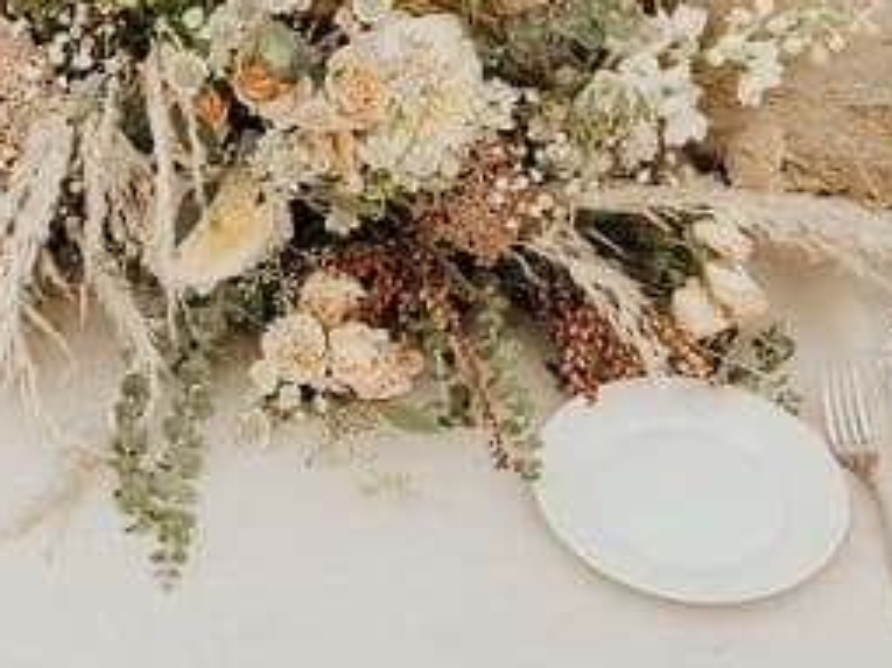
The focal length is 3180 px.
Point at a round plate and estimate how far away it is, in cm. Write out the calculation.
Pixel: (690, 491)
Endpoints: (543, 459), (848, 522)
Size in pixels = sqrt((848 - 543)^2 + (522 - 459)^2) = 311 px
Real size ≈ 16.1 cm
Distance = focal length * real size / size in pixels = 3180 * 16.1 / 311 = 164.6 cm
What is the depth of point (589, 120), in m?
1.679
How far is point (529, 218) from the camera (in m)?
1.687
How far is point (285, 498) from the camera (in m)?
1.659
